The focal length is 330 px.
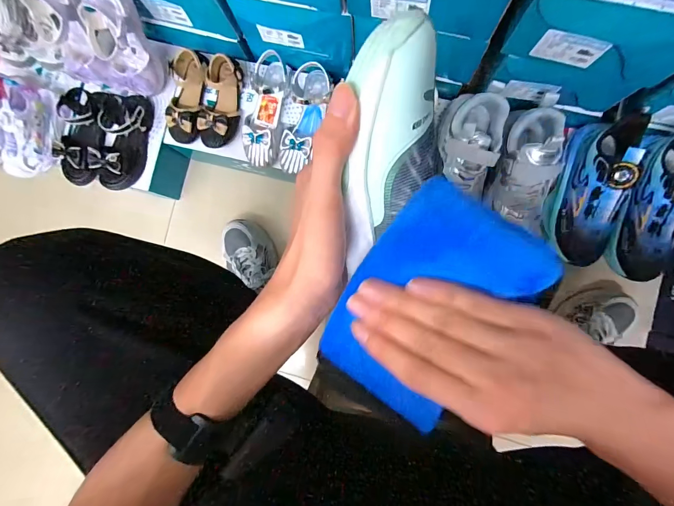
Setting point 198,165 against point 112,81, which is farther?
point 198,165

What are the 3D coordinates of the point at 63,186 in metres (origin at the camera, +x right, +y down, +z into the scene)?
(-0.619, -0.151, 0.744)

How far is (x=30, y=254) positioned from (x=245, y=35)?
0.525 metres

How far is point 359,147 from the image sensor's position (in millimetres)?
194

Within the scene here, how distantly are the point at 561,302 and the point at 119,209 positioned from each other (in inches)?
40.87

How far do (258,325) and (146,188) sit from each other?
65.8 centimetres

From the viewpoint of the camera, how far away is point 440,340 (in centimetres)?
19.6

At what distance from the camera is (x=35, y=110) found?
0.671 meters

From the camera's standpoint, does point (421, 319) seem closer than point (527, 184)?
Yes

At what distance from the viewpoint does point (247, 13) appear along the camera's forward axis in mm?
562

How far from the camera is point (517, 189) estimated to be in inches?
21.22

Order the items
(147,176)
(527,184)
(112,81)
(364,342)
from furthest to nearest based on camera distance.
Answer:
(147,176) > (112,81) > (527,184) > (364,342)

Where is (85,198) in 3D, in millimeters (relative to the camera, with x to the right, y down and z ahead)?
(-561, -122, 733)

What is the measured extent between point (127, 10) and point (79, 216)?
0.451 m

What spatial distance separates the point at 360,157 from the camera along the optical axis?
0.198 metres

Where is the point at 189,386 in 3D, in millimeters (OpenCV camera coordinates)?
(-104, 94, 232)

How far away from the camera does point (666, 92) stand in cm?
48.0

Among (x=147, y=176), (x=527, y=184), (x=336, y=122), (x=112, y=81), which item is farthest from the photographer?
(x=147, y=176)

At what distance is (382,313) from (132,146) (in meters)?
0.734

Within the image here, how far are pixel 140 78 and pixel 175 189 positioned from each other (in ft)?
0.802

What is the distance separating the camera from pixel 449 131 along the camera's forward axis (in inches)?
22.33

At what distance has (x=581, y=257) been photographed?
56.6cm

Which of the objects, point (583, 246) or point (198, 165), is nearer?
point (583, 246)
